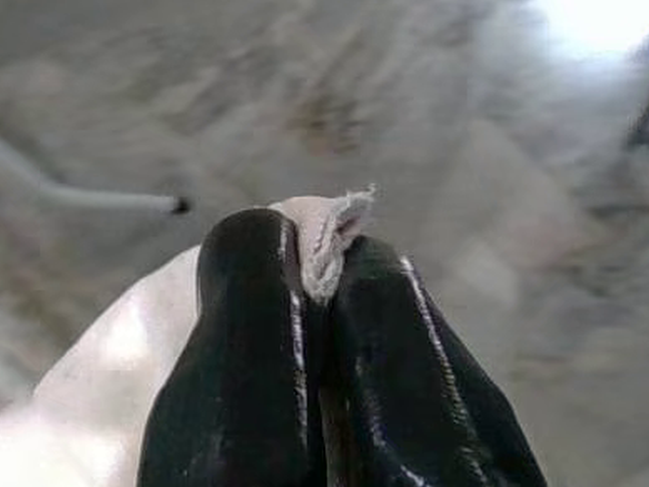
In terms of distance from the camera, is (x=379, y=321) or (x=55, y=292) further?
(x=55, y=292)

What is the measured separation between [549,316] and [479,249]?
0.465ft

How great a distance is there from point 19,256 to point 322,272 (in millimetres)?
964

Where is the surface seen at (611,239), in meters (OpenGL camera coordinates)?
(0.459, 0.008, -1.132)

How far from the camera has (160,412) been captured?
2.78 inches

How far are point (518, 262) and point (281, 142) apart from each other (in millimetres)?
438

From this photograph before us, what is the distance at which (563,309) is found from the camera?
1.024 m

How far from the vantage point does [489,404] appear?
0.063 meters

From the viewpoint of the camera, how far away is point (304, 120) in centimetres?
122.4

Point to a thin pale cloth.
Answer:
(19, 477)

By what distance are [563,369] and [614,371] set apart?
0.074m

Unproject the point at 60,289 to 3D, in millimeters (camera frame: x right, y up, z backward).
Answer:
(-366, -64, -913)

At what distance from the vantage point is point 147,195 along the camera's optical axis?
0.971m

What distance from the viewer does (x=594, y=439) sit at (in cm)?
91.5

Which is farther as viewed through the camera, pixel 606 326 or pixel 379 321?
pixel 606 326

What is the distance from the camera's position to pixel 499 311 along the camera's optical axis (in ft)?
3.290

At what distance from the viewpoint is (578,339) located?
3.262 feet
